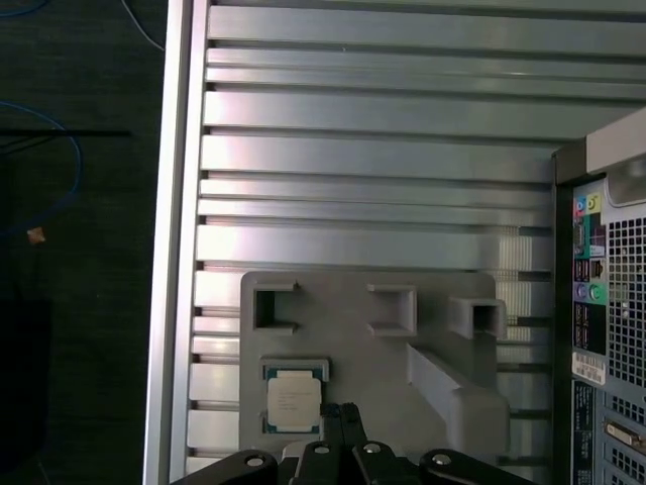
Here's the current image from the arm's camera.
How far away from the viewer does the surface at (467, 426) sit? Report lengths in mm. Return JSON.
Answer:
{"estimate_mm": 197}
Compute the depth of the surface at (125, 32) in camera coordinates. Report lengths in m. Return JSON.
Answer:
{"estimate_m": 1.225}
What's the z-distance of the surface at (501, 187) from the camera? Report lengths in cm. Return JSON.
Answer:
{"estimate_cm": 35.1}
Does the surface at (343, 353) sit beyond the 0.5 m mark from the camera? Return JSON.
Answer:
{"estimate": false}
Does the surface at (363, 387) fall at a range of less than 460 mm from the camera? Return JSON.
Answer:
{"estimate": true}
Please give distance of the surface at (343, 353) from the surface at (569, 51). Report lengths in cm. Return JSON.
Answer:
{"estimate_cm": 33.5}
